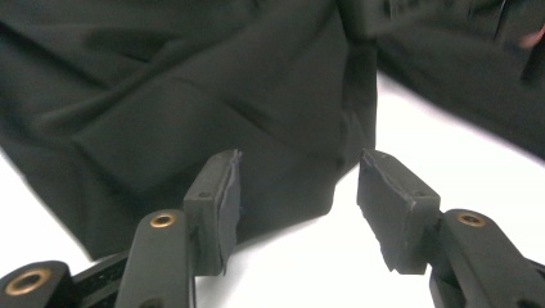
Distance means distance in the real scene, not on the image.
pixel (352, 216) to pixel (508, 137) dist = 15.2 centimeters
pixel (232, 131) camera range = 12.0 centimeters
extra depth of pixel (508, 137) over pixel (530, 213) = 3.0 centimeters
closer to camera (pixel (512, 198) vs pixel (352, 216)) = pixel (352, 216)
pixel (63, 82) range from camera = 11.6 centimeters
